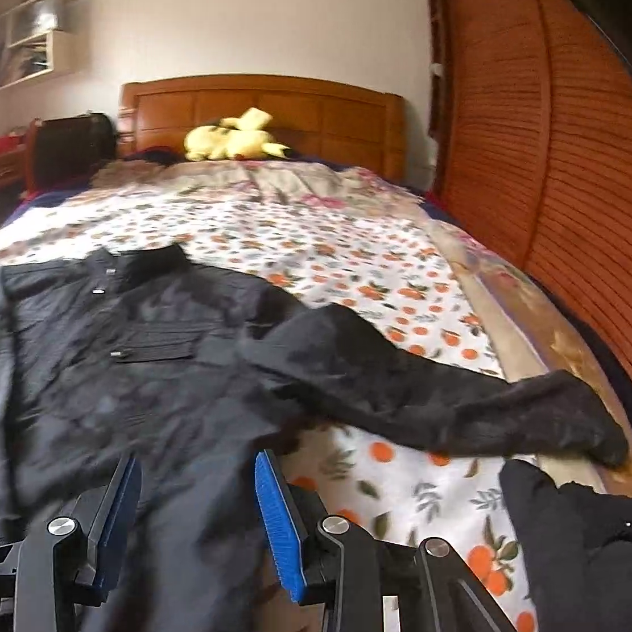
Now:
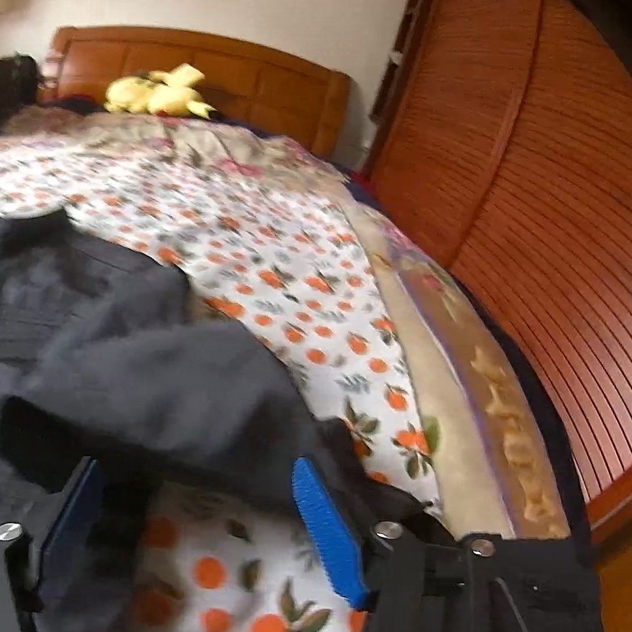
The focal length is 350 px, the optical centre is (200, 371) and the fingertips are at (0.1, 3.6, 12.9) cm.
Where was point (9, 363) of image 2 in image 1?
[157, 363]
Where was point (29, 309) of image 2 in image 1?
[168, 322]
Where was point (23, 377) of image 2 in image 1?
[171, 373]
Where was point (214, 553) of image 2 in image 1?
[350, 506]
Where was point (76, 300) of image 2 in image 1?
[209, 314]
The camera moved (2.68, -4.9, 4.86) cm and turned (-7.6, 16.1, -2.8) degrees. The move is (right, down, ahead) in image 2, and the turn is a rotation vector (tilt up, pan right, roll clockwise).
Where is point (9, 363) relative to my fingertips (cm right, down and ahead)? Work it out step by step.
Match in image 1: (157, 363)
Lens distortion: large, but it has little effect on this depth
Without the rotation = (157, 363) rotated by (7.6, -16.1, 2.8) degrees = (51, 308)
Shift in y = 308 − 363 = -55 px
Pixels from centre = 308 − 371 = -63 px
Depth = (focal length × move down − pixels from centre × move ahead) ÷ shift = (350 × (-4.9) − (-63) × 4.86) ÷ (-55) = (-1715 − (-306.18)) ÷ (-55) = -1408.82 ÷ (-55) = 25.6 cm
Right of the camera ≈ -15.6 cm
Down from the camera ≈ -0.7 cm
From the fingertips = (right, down, depth) − fingertips = (-15.6, -0.7, 25.6) − (0.1, 3.6, 12.9) = (-15.7, -4.3, 12.7) cm
Between the fingers? no
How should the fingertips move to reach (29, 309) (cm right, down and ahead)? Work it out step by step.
Match in image 1: (168, 322)
Lens distortion: too large to triangulate
Estimated depth ≈ 30.9 cm
Right of the camera ≈ -16.6 cm
Down from the camera ≈ -6.0 cm
From the fingertips = (right, down, depth) − fingertips = (-16.6, -6.0, 30.9) − (0.1, 3.6, 12.9) = (-16.7, -9.6, 18.0) cm
Between the fingers? no
